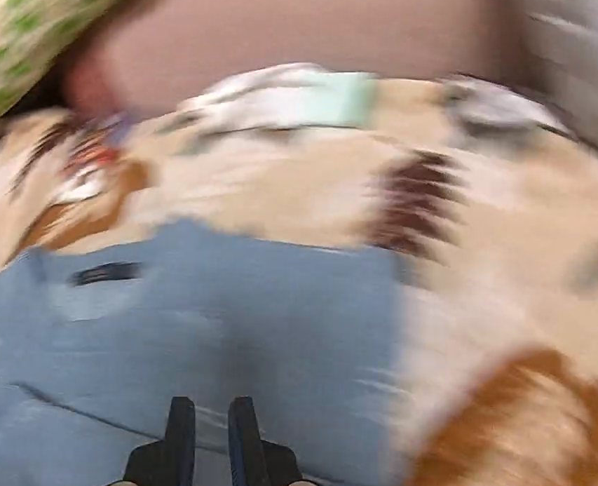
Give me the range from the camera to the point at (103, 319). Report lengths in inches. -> Approx. 11.6 inches
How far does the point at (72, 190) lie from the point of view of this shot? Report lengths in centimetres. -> Approx. 40.3 centimetres
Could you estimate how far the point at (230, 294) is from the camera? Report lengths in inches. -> Approx. 11.2 inches
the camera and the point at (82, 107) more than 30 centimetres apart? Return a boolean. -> True
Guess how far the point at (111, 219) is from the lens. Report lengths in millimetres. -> Approx. 365 millimetres
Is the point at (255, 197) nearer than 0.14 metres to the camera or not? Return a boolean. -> False
